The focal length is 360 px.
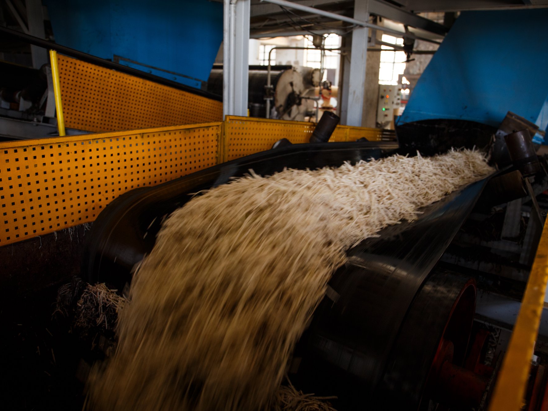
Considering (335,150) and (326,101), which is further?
(326,101)

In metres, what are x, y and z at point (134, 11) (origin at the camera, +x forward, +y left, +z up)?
(4.72, 1.84, 2.57)

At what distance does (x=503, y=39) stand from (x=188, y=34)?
4572mm

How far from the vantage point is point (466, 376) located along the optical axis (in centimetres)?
131

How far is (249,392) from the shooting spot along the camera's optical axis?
1.11 m

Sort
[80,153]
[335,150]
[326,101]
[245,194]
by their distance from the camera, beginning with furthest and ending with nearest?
[326,101] → [335,150] → [80,153] → [245,194]

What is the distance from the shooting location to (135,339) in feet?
4.32

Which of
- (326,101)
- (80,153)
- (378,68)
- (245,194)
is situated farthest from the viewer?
(326,101)

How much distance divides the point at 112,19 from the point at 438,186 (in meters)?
4.48

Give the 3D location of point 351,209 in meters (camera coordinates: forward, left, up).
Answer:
(1.68, -0.37, -0.02)

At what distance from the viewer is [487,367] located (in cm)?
177

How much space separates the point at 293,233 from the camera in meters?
1.40

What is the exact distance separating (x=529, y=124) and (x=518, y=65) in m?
1.09

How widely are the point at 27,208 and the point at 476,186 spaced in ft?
9.70

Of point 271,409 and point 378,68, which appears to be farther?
point 378,68

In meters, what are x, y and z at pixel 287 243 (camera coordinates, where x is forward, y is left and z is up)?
(1.36, -0.05, -0.15)

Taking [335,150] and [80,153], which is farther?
[335,150]

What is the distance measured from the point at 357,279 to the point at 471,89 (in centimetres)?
483

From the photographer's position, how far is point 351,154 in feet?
10.9

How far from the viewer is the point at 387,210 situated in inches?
73.4

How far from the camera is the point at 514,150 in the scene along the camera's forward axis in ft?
10.1

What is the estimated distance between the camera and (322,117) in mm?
4142

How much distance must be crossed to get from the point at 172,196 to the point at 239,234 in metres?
0.78
